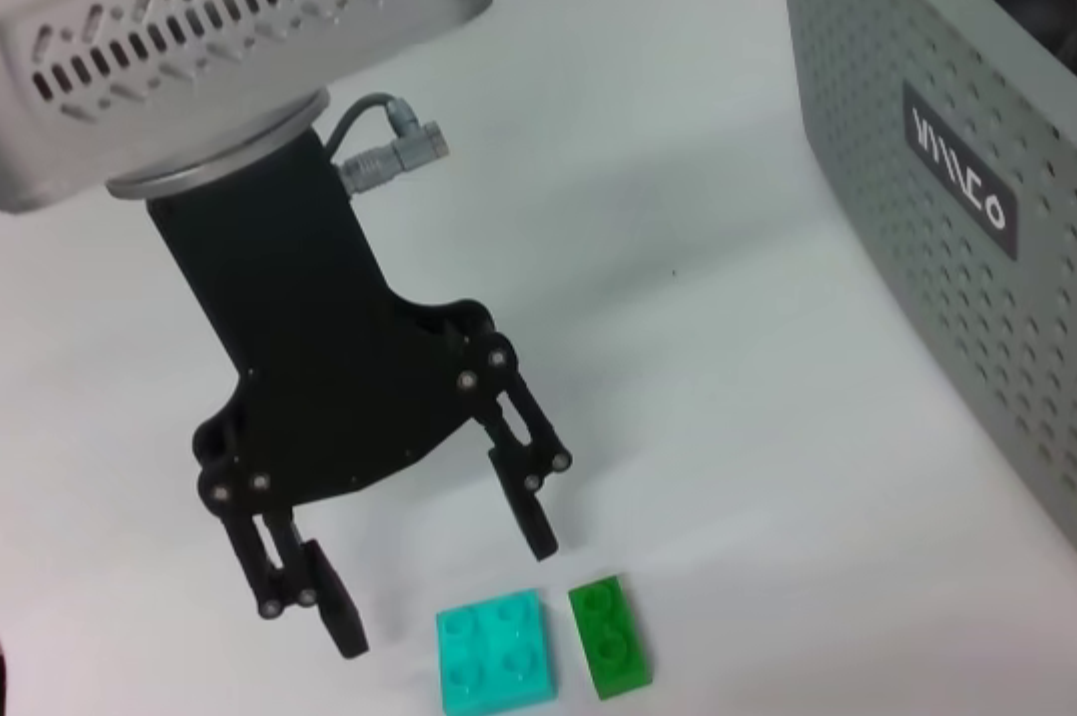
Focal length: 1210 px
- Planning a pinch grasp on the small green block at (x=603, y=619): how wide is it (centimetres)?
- 1.5 centimetres.
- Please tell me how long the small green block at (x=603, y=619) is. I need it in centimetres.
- 3.1 centimetres.
